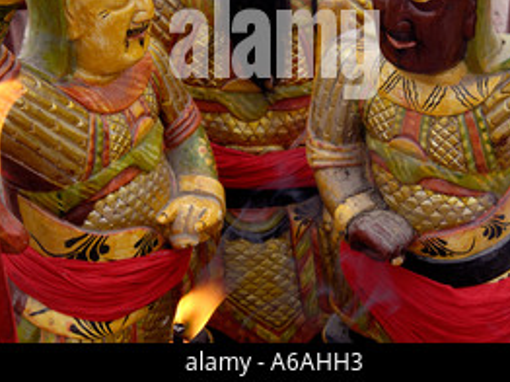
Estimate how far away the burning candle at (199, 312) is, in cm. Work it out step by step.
Edge pixels: (211, 281), (174, 336)
Real size ≈ 17.0 cm
Size in the image = √((211 - 174)² + (336 - 281)²) = 66 px
Focal length ≈ 940 px
Depth = focal length × real size / size in the image = 940 × 17.0 / 66 = 242.1 cm
